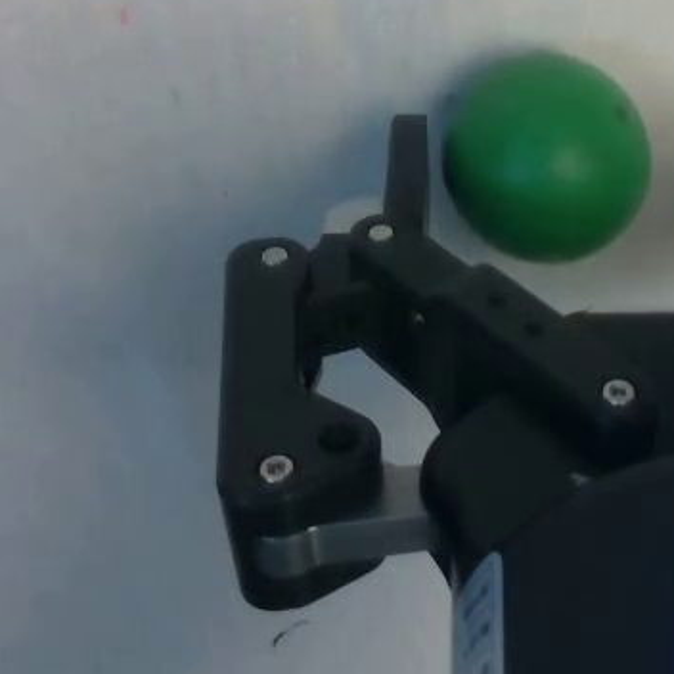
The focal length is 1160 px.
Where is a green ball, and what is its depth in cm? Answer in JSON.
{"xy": [546, 156], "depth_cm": 22.7}
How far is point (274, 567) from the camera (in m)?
0.146
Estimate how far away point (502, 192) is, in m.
0.232
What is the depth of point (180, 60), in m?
0.245
